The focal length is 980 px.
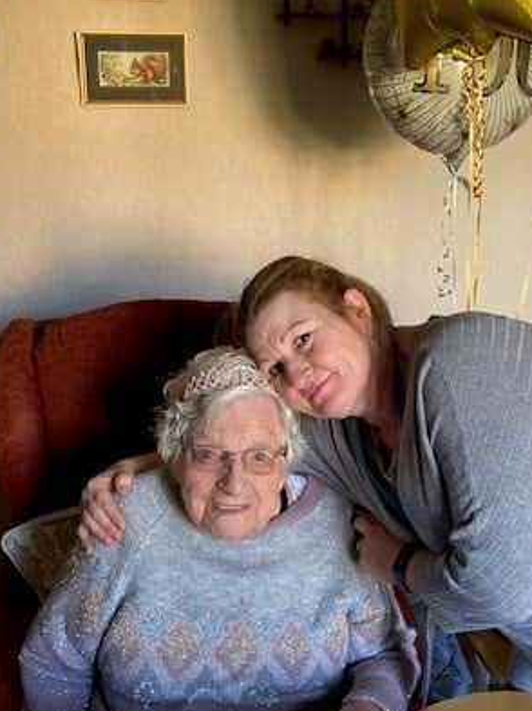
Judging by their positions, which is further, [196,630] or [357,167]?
[357,167]

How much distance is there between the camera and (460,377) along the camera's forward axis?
1156mm

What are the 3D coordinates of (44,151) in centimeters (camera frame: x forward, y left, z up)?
(208, 46, 42)

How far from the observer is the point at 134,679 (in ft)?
4.83

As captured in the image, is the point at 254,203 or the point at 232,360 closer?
the point at 232,360

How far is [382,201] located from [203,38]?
0.52 metres

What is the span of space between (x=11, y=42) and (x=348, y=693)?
1.41 m

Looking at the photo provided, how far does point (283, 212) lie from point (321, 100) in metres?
0.25

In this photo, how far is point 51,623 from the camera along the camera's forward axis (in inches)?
58.4

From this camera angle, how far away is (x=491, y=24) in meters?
1.54

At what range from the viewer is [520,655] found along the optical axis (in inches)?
55.9

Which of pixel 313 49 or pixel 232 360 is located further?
pixel 313 49

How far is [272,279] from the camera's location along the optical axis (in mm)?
1412

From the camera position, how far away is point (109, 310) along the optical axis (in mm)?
1834

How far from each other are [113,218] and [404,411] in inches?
42.1

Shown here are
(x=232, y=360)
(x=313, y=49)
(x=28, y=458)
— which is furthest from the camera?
(x=313, y=49)

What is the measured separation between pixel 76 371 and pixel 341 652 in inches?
27.4

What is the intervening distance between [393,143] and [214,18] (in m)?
0.47

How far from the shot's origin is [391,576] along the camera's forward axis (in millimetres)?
1440

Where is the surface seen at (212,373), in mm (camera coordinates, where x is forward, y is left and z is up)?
(1455, 79, -27)

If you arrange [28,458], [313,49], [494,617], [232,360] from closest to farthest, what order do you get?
[494,617] < [232,360] < [28,458] < [313,49]

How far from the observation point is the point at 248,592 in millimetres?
1478

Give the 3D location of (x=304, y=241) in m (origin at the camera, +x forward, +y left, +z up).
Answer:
(2.23, -0.09, 0.26)
